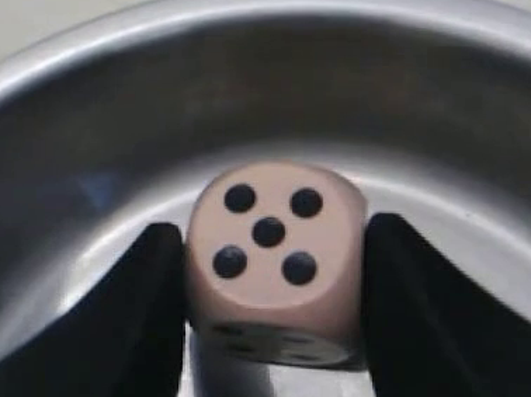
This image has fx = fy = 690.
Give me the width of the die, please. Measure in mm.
I'd estimate 27 millimetres.
